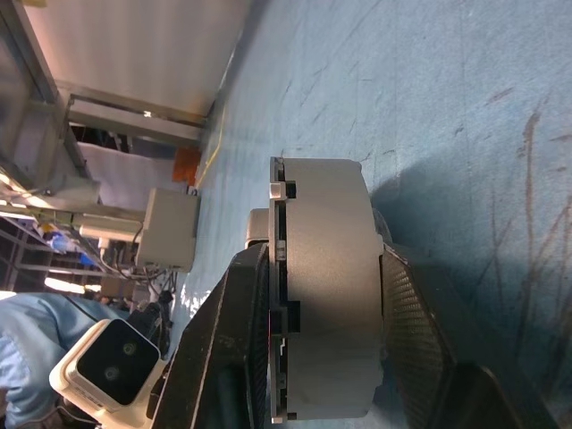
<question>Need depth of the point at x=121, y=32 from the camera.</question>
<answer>72.5cm</answer>
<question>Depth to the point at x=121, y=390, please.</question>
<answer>21.5cm</answer>
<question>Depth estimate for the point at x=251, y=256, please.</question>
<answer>8.8cm</answer>
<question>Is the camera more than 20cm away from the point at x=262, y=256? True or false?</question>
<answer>False</answer>
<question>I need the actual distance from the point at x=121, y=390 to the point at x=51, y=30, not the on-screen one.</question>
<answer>81.9cm</answer>
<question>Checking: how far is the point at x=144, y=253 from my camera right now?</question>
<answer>76.1cm</answer>
